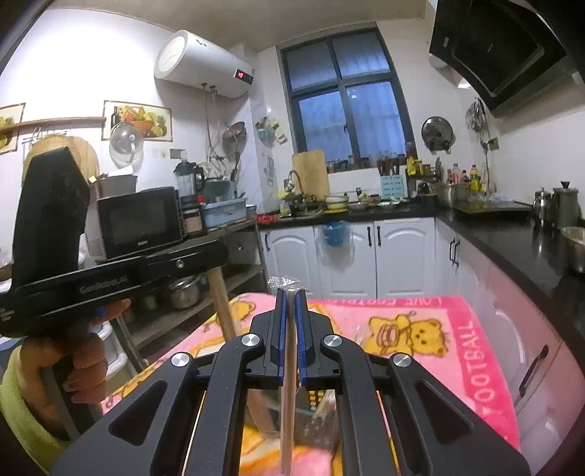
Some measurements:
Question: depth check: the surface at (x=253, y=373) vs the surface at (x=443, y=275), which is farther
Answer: The surface at (x=443, y=275)

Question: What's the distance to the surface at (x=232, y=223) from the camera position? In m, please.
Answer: Approximately 1.51 m

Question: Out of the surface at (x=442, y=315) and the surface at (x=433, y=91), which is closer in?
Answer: The surface at (x=442, y=315)

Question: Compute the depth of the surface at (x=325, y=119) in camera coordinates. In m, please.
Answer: Approximately 1.97 m

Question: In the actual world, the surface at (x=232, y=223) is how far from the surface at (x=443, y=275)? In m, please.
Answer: Approximately 1.38 m

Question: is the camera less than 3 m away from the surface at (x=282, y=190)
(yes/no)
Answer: Yes

